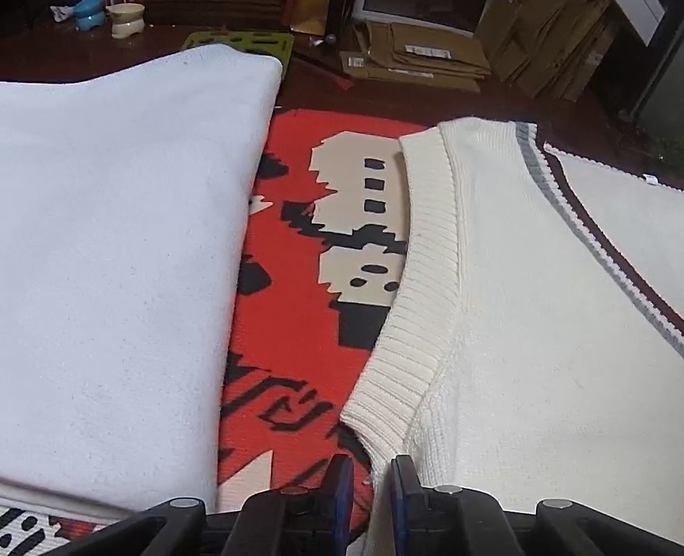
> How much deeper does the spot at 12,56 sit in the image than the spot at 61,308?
1.14 m.
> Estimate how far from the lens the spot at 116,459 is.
0.13 m.
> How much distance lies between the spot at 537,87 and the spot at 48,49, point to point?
1.54 m.
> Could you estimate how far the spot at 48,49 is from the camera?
1.32 m.
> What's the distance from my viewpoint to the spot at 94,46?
1.33 m.
